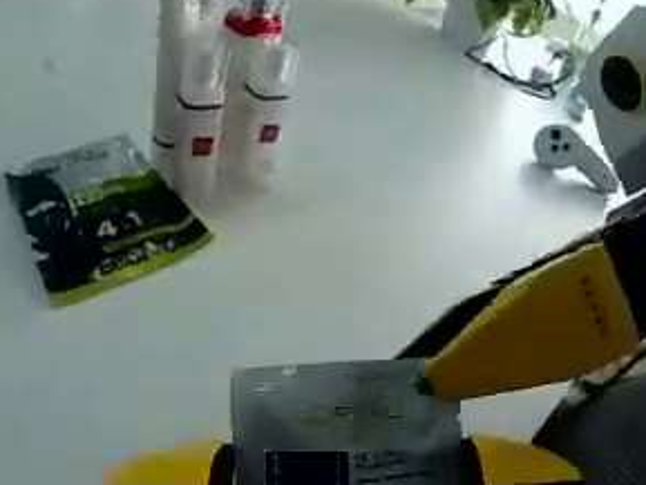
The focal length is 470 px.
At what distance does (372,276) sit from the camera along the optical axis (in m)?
0.328

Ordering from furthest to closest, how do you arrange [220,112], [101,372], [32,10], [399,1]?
[399,1], [32,10], [220,112], [101,372]

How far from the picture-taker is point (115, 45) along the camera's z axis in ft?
1.755

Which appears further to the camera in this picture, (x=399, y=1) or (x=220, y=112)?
(x=399, y=1)

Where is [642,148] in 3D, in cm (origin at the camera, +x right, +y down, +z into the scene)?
(12.1, -3.5, 14.6)

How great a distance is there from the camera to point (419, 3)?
50.73 inches

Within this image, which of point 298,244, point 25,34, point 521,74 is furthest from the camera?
point 521,74

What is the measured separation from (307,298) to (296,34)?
57.0 centimetres

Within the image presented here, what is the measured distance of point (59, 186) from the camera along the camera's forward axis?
0.309 metres

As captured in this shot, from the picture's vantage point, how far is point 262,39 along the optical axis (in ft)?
1.022

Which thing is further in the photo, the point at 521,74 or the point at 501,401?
the point at 521,74

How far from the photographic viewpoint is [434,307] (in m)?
0.318

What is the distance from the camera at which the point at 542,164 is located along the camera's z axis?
549 mm

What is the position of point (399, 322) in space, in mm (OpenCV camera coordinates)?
(49, 52, 301)

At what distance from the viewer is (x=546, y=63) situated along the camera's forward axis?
95.2 cm

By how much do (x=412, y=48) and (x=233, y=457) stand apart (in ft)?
2.879

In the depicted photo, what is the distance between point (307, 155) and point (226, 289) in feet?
0.614

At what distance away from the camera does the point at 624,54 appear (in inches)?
5.47

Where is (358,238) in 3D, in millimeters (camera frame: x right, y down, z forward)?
(27, -3, 357)

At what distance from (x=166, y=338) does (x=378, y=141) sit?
324 millimetres

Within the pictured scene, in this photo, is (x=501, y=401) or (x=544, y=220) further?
(x=544, y=220)

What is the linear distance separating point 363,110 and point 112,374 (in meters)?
0.422

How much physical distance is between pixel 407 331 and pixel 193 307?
134 mm
